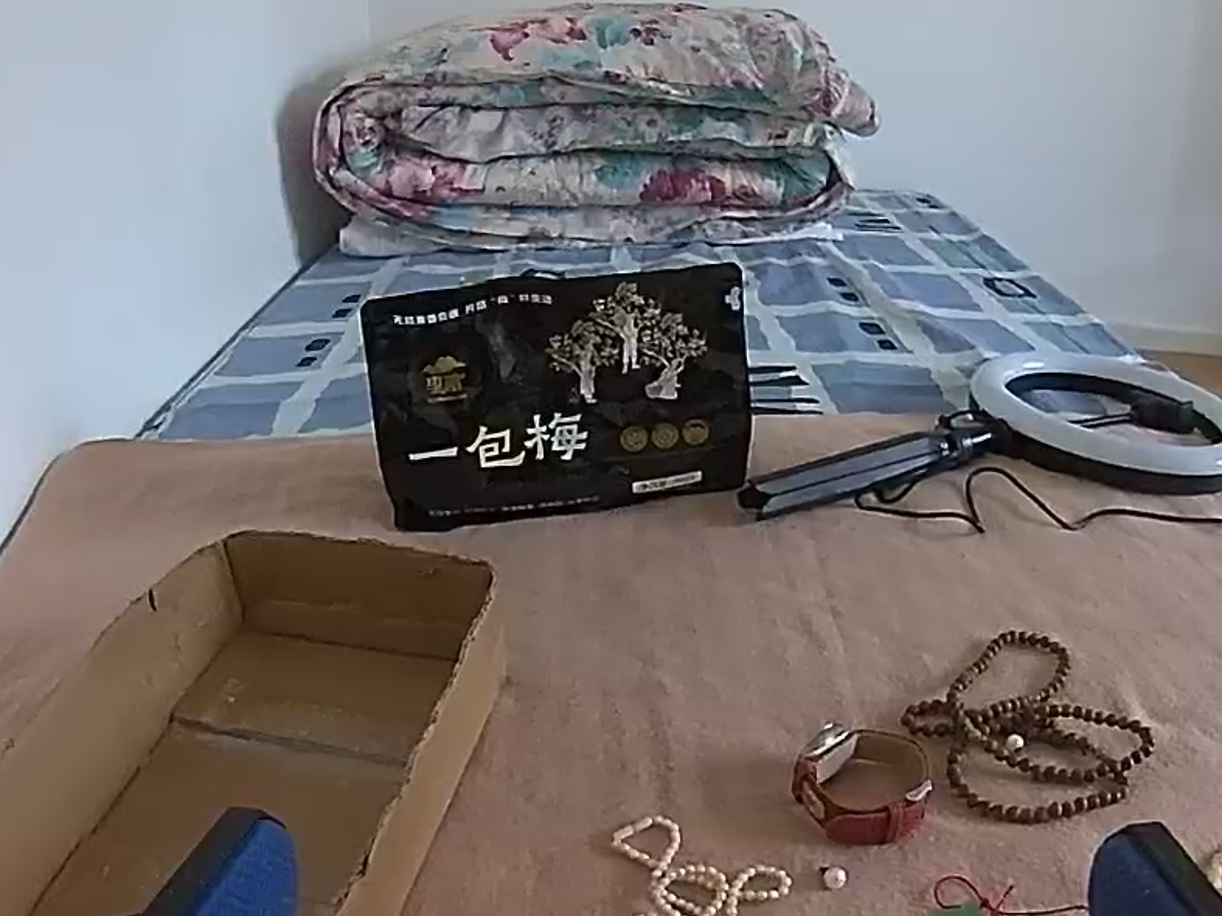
**If this photo were rotated a quarter turn anticlockwise, which part would the cardboard box located at (312,682) end up in, bottom or top?**
Bottom.

**Would the cardboard box located at (312,682) mostly fit inside a crop of the image's right half?**
No.

